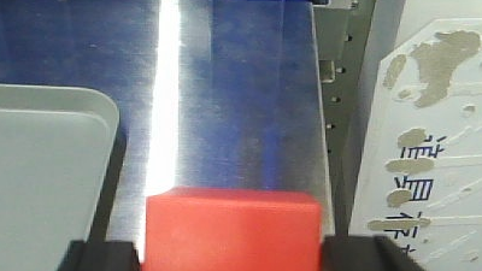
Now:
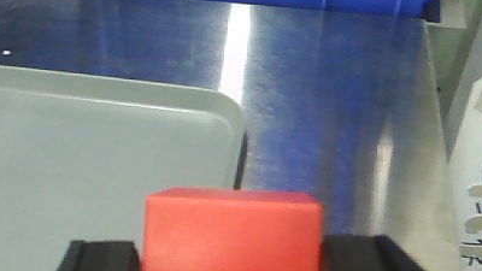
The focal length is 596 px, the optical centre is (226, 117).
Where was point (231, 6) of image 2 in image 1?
[114, 0]
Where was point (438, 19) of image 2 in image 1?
[325, 1]
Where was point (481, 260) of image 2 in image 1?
[406, 233]
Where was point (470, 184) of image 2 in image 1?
[387, 160]
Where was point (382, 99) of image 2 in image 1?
[266, 85]
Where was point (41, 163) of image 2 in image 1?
out of view
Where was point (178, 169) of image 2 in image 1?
[50, 174]
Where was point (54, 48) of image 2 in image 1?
out of view
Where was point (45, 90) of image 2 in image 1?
out of view
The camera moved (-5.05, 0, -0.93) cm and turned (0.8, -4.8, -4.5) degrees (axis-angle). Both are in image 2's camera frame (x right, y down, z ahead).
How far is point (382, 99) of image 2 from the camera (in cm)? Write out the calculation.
Same point in image 1: (266, 85)
Lens distortion: small
Corrected for the turn = (266, 85) rotated by (-0.8, 4.8, 4.5) degrees = (319, 98)
Shift in x = 319 - 382 = -63 px
Pixels from centre = 319 - 226 = 93 px
Depth = (focal length * move right - pixels from centre * move ahead) / shift = (596 * (-5.05) - 93 * (-0.93)) / (-63) = (-3009.8 - (-86.49)) / (-63) = -2923.31 / (-63) = 46.4 cm
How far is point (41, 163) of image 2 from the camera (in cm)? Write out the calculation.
Same point in image 1: out of view, so can't triangulate
Depth ~ 39.9 cm
